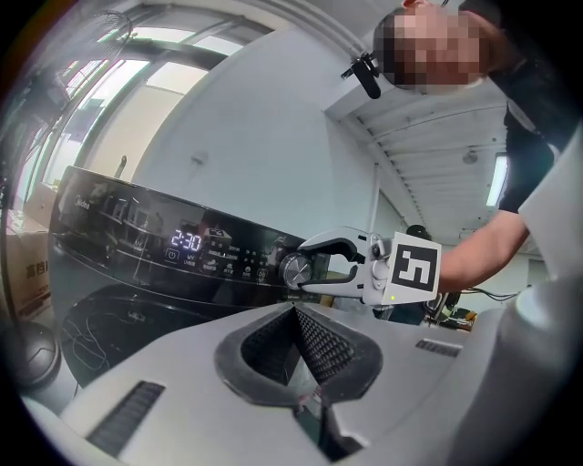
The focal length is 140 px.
Question: From where the camera stands, is the lit display seen at (185,241) or the surface at (305,197) closer? Reply in plain English.
Answer: Comparing the lit display seen at (185,241) and the surface at (305,197), the smaller distance from the camera belongs to the lit display seen at (185,241).

Question: From where the camera stands, is the surface at (273,144) or the surface at (334,112) closer? Reply in plain English.
Answer: Comparing the surface at (273,144) and the surface at (334,112), the smaller distance from the camera belongs to the surface at (273,144).

Question: From where the camera stands, is the surface at (345,185) or the surface at (370,221) closer? Reply in plain English.
Answer: Comparing the surface at (345,185) and the surface at (370,221), the smaller distance from the camera belongs to the surface at (345,185).

Question: From where the camera stands, is the surface at (404,149) or the surface at (363,263) closer? Reply in plain English.
Answer: Comparing the surface at (404,149) and the surface at (363,263), the smaller distance from the camera belongs to the surface at (363,263).

Question: Could you tell me how far apart the lit display seen at (185,241) and the surface at (345,185) really are in m? Roughly is fine. Reply in plain English.
Answer: The distance of the lit display seen at (185,241) from the surface at (345,185) is about 1.6 metres.

Question: how far away is the surface at (363,263) from the surface at (370,221)
Give it in m. Roughly is fine. Reply in plain English.
Answer: The surface at (370,221) and the surface at (363,263) sit about 1.9 metres from each other.

